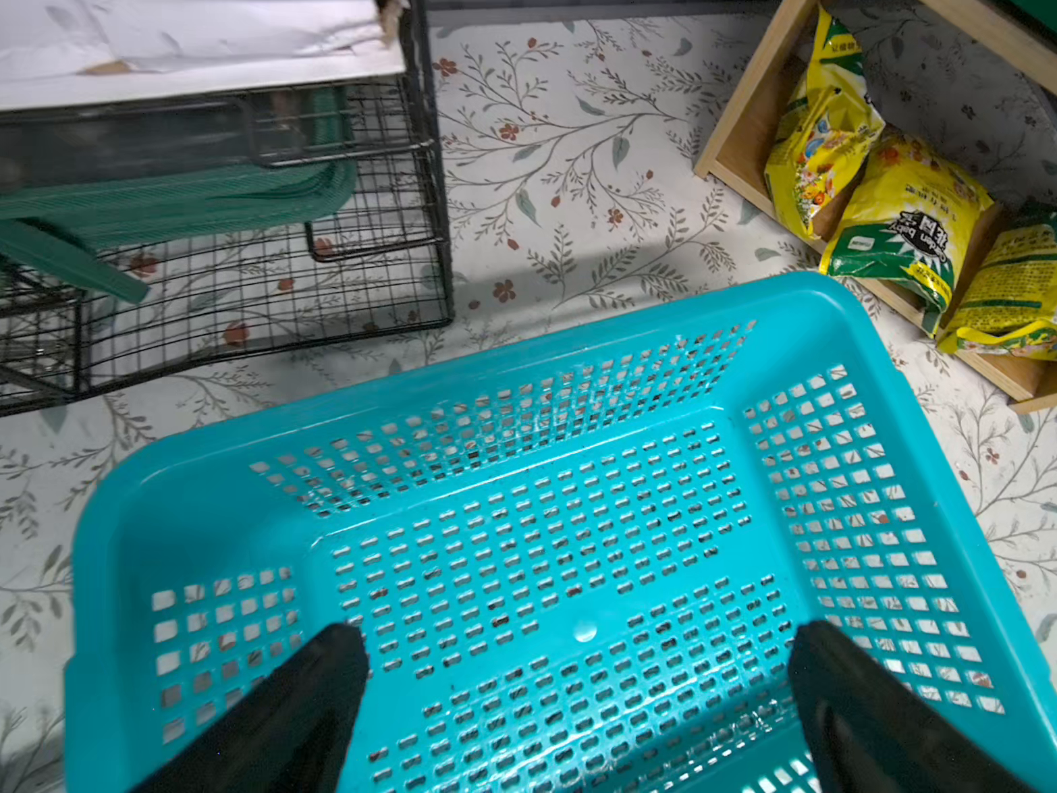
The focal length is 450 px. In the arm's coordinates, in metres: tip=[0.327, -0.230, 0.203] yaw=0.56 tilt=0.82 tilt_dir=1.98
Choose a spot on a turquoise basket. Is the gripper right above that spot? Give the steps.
Turquoise basket: at (579, 513)
Where the gripper would land: (524, 590)
Error right in the picture ~ 0.033 m
Error up in the picture ~ 0.042 m
Picture right, in the arm's axes = (cos(yaw), sin(yaw)) = (cos(0.56), sin(0.56)) = (0.847, 0.531)
Picture up, in the arm's axes = (-sin(yaw), cos(yaw)) = (-0.531, 0.847)
Move = error right * picture right + error up * picture up = 0.033 * (0.847, 0.531) + 0.042 * (-0.531, 0.847) = (0.006, 0.053) m
Goal = tip + move = (0.327, -0.230) + (0.006, 0.053) = (0.333, -0.177) m
Distance to move = sqrt(0.006**2 + 0.053**2) = 0.053 m
Lined up (within 0.02 m)? 0.053 >= 0.02, so no
